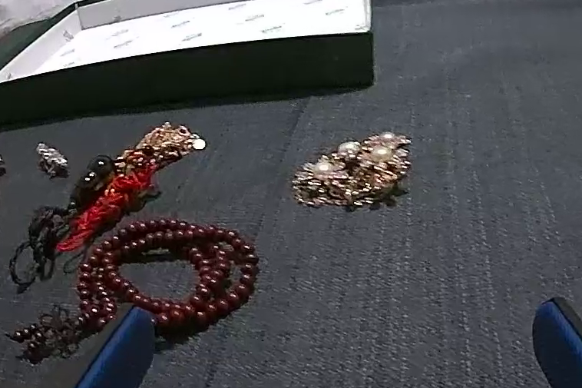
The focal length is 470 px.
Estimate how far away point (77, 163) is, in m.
0.248
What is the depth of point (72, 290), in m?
0.172
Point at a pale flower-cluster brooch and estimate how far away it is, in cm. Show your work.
Position in the image: (357, 175)
Opposite edges: (292, 188), (409, 161)
Span in pixels = √((409 − 292)² + (188 − 161)²) = 120 px
Real span ≈ 5.4 cm
Depth = focal length × real span / span in pixels = 470 × 5.4 / 120 = 21.1 cm
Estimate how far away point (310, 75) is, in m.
0.279
